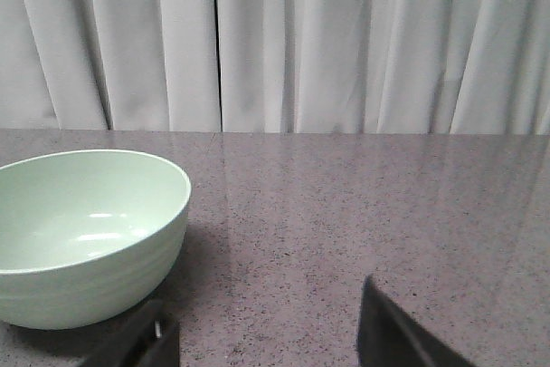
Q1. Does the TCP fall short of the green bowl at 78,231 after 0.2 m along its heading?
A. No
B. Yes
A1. B.

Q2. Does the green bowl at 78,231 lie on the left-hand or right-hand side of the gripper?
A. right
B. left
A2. B.

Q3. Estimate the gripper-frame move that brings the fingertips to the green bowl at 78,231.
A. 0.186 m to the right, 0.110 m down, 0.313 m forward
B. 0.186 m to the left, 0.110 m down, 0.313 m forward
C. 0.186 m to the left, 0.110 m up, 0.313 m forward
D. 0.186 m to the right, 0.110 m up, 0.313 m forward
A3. B.

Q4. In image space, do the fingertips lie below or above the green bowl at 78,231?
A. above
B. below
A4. B.

